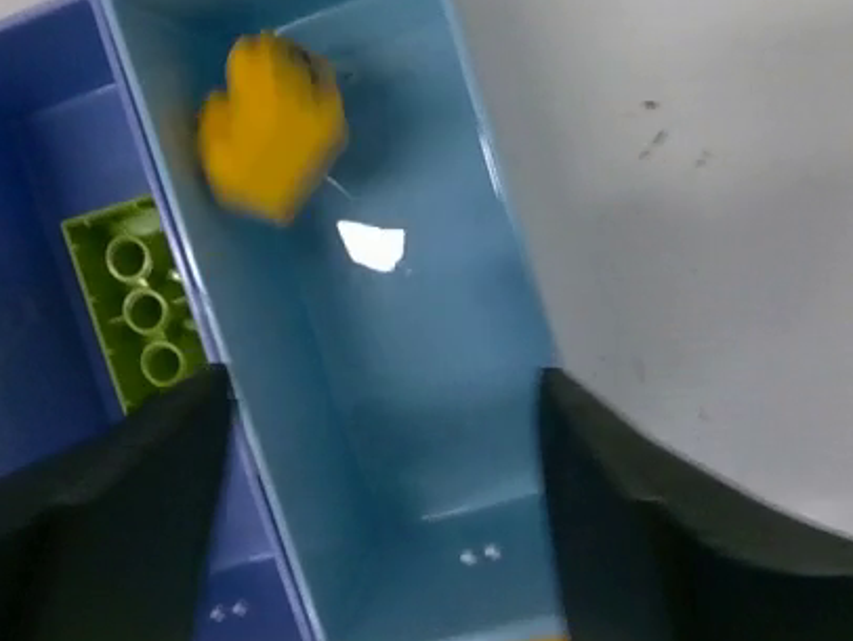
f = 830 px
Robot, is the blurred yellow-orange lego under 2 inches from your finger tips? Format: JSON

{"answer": false}

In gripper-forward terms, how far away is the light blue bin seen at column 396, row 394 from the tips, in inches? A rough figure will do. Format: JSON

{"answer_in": 2}

